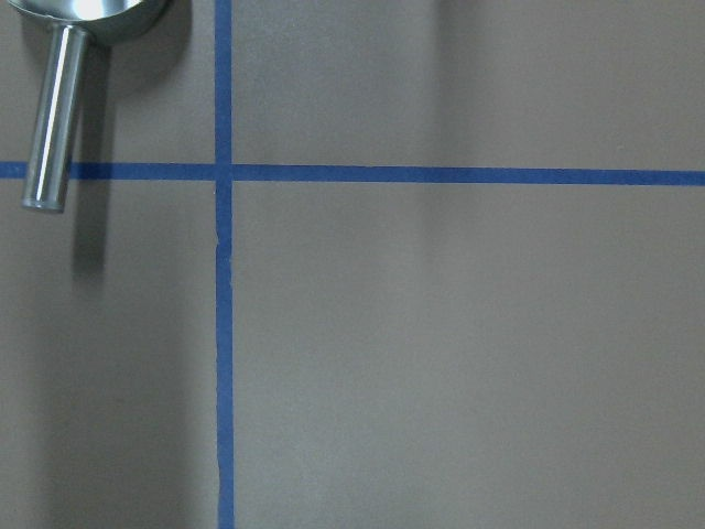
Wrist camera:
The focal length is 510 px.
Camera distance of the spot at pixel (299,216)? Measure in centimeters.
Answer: About 32cm from the camera.
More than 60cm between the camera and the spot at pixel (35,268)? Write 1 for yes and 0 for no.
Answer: 0
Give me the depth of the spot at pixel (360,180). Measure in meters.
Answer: It's about 0.32m away.
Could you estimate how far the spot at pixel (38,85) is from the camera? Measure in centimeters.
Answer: Looks like 30cm.
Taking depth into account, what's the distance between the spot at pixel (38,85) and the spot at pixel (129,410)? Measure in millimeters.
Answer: ~200mm
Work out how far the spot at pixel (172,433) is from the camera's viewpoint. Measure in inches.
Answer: The depth is 12in.
